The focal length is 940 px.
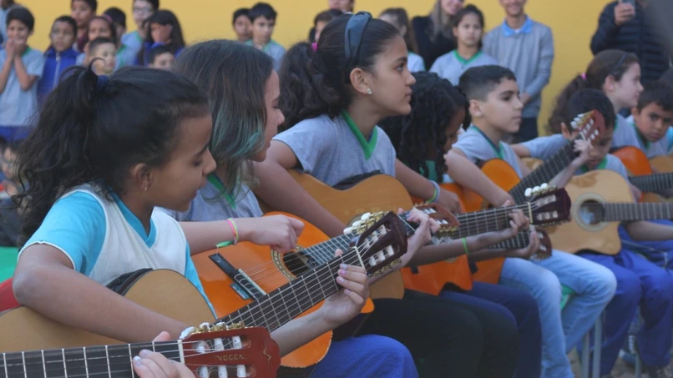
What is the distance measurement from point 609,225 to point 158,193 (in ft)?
11.5

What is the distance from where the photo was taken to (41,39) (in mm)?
10285

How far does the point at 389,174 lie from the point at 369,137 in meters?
0.17

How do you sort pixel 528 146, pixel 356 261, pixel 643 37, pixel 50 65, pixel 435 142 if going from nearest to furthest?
pixel 356 261
pixel 435 142
pixel 528 146
pixel 643 37
pixel 50 65

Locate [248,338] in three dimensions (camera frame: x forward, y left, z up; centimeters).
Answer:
(202, 19, -32)

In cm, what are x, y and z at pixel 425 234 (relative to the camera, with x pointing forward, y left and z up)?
(337, -32, -17)

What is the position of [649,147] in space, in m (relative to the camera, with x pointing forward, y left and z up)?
(6.55, -2.19, 0.29)

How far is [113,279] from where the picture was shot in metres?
2.19

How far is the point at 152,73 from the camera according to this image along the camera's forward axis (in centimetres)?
233

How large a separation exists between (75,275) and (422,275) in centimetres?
217

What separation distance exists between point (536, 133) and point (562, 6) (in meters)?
1.88

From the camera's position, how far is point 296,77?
12.5ft

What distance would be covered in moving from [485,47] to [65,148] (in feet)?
21.3

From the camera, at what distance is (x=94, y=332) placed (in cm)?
201

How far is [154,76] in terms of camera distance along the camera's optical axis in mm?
2312

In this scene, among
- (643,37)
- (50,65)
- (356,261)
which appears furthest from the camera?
(50,65)

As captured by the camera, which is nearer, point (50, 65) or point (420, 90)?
point (420, 90)

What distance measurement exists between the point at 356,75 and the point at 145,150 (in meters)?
1.66

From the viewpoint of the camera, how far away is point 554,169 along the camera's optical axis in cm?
487

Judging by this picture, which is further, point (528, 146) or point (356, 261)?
point (528, 146)

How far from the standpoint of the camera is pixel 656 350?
5256 millimetres

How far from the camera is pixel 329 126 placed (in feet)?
12.1

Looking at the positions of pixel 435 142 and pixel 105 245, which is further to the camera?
pixel 435 142
